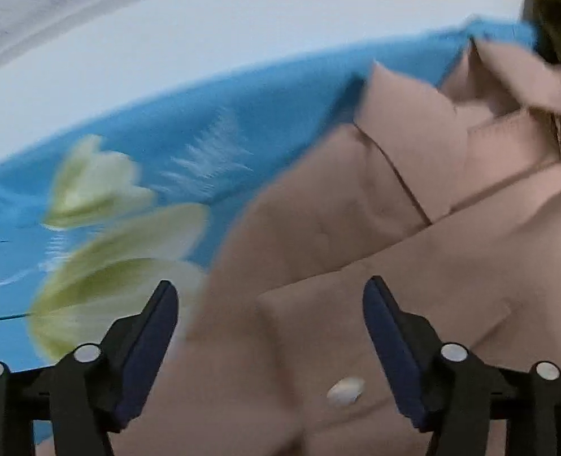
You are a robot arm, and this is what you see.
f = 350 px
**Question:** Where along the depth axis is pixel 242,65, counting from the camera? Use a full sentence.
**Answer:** The distance between the camera and pixel 242,65 comes out to 11.0 inches.

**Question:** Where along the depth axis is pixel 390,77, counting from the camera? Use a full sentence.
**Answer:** The distance between the camera and pixel 390,77 comes out to 9.3 inches.

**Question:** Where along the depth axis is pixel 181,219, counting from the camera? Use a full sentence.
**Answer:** The distance between the camera and pixel 181,219 comes out to 9.8 inches.

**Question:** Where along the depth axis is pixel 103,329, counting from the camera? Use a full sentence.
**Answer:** The distance between the camera and pixel 103,329 comes out to 8.4 inches.

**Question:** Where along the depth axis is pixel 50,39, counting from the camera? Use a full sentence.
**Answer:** The distance between the camera and pixel 50,39 comes out to 8.1 inches.

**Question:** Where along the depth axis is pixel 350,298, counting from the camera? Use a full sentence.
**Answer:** The distance between the camera and pixel 350,298 comes out to 6.5 inches.

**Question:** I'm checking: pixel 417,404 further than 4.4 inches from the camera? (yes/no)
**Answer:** no

